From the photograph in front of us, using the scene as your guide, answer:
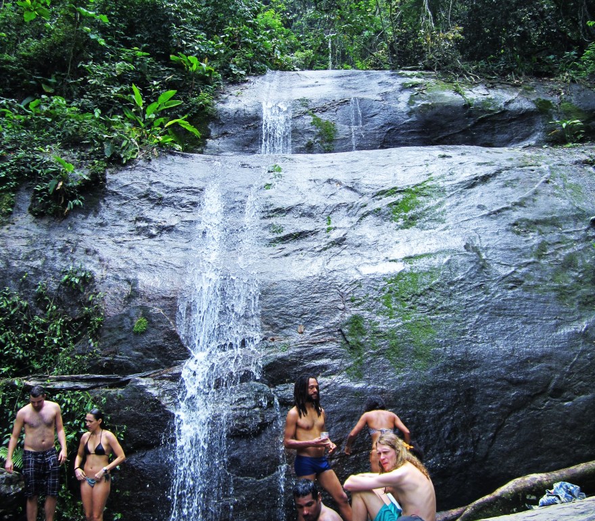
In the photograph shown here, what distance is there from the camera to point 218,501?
5555mm

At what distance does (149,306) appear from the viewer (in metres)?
6.89

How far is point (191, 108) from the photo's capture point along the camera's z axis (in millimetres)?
11031

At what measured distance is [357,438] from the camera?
579 cm

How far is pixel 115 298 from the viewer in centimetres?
703

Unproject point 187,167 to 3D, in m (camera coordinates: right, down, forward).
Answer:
(-2.01, -1.70, 9.03)

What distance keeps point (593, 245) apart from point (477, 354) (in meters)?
2.54

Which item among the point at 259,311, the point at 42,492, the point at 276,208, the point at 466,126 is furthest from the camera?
the point at 466,126

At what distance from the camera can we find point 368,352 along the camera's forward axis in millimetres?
6254

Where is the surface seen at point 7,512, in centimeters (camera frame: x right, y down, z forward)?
(-320, 278, 544)

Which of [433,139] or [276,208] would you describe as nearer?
[276,208]

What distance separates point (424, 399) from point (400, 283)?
1618mm

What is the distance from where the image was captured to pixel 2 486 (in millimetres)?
5375

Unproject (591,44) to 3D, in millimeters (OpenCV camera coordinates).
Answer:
(6751, -4937, 11312)

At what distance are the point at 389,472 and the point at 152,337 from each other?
158 inches

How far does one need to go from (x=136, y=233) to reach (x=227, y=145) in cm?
381

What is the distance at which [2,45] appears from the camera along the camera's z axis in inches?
435

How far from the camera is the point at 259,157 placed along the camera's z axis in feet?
30.8

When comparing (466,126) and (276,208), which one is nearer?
(276,208)

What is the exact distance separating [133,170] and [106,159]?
1.74ft

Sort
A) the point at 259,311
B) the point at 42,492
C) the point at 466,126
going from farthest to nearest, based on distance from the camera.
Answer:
the point at 466,126, the point at 259,311, the point at 42,492

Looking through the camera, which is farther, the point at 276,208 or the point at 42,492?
the point at 276,208

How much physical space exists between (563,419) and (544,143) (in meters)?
6.58
